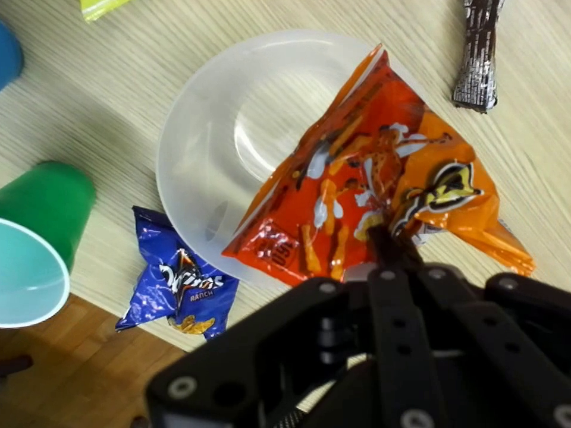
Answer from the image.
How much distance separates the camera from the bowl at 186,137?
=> Around 12.7 inches
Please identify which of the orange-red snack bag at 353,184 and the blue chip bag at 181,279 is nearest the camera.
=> The orange-red snack bag
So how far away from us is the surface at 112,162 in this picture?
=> Around 15.2 inches
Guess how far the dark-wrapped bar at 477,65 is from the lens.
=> Around 13.0 inches
